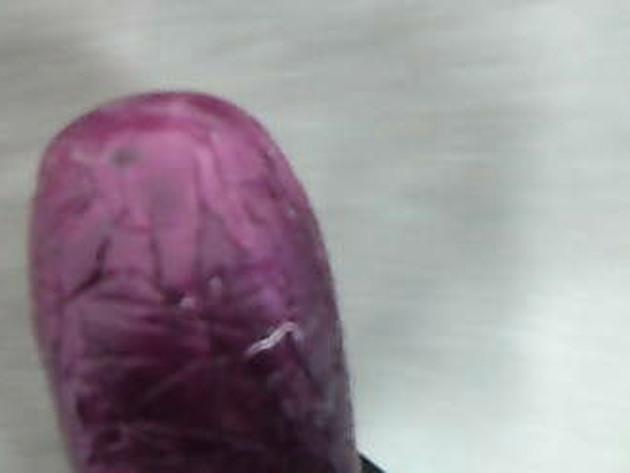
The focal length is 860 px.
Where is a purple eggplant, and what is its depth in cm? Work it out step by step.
Pixel: (205, 422)
Opposite edges: (73, 460), (347, 407)
Span in the image = √((347 − 73)² + (460 − 407)²) = 279 px
True span ≈ 3.1 cm
Depth = focal length × true span ÷ span in the image = 860 × 3.1 ÷ 279 = 9.6 cm
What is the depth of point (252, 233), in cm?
8.7
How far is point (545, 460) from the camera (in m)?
0.153
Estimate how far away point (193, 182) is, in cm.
8.6
